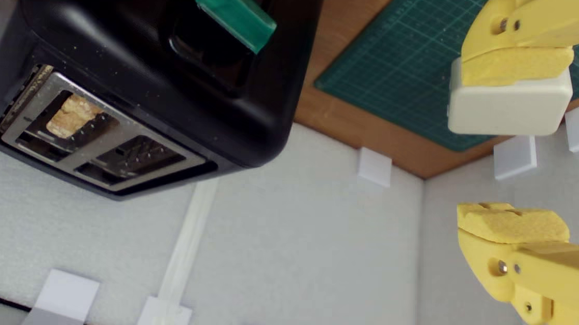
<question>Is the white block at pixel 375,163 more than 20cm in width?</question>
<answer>No.</answer>
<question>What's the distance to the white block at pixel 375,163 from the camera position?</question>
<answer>87.9cm.</answer>
